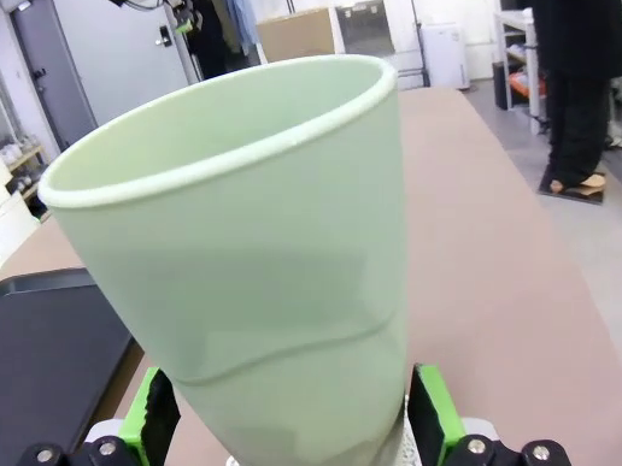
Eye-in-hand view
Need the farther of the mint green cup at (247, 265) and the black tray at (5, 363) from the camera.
The black tray
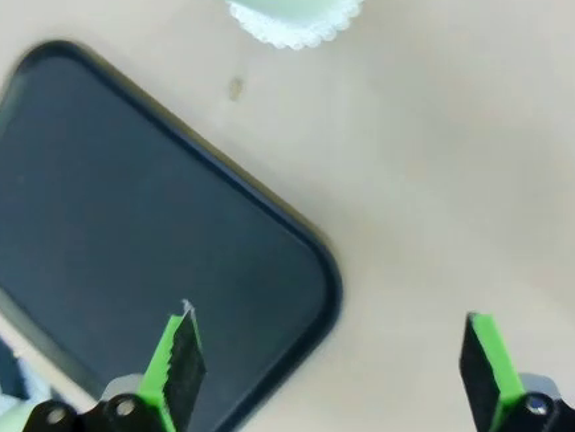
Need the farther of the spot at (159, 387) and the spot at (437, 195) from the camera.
The spot at (437, 195)
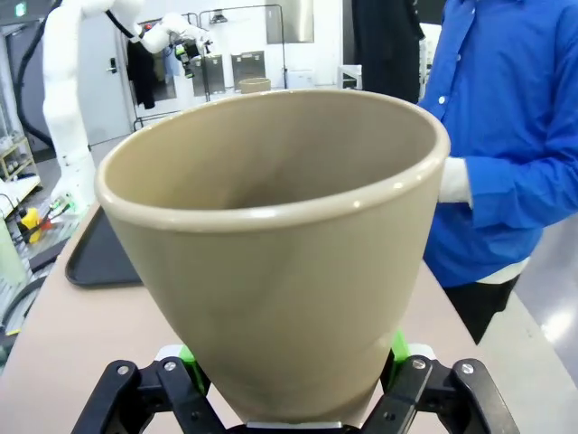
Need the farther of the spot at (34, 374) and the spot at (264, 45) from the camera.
The spot at (264, 45)
